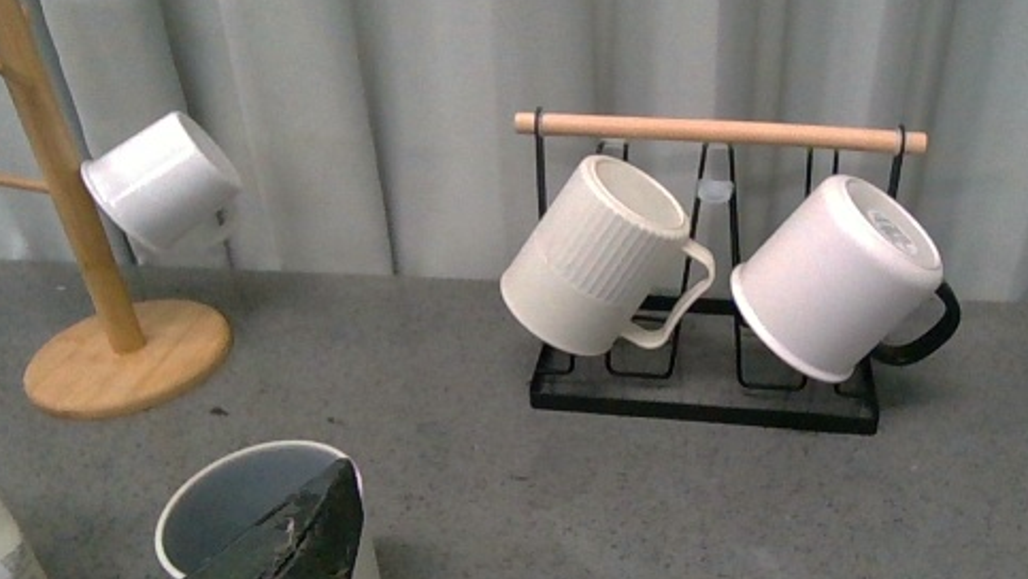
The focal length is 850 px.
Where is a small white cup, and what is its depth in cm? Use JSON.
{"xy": [164, 184], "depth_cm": 52.9}
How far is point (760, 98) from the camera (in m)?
0.652
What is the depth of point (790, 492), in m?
0.493
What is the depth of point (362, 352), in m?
0.619
